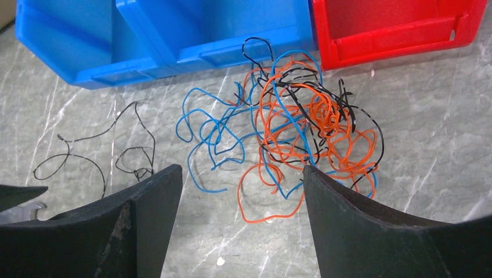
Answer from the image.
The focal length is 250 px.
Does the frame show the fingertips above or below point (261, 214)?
In the frame, the fingertips are above point (261, 214).
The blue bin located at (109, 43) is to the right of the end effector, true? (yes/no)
no
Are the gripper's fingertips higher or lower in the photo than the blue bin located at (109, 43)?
In the photo, the gripper's fingertips appear lower than the blue bin located at (109, 43).
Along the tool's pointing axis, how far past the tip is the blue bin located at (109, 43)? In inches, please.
10.2 inches in the pointing direction.
